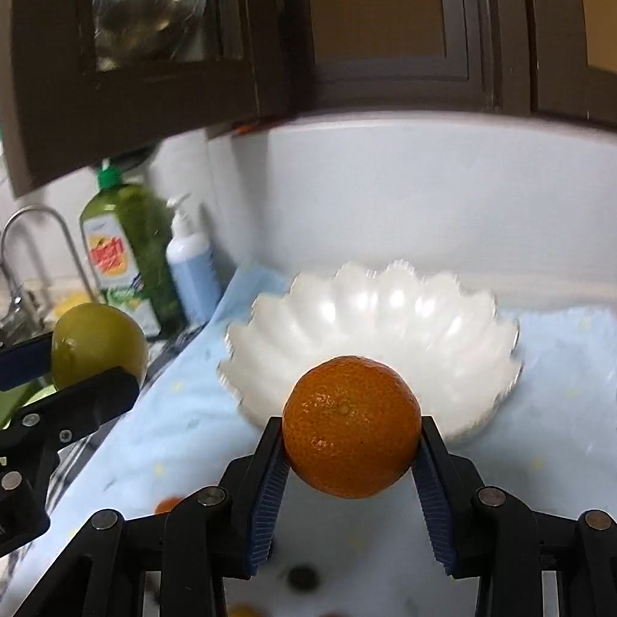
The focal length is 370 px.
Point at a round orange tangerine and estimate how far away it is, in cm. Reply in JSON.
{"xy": [351, 427], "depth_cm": 9.4}
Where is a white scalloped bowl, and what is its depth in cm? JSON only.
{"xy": [375, 327], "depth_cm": 44.4}
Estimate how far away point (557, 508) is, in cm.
23.5
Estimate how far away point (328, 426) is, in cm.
9.5
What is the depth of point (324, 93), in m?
0.476
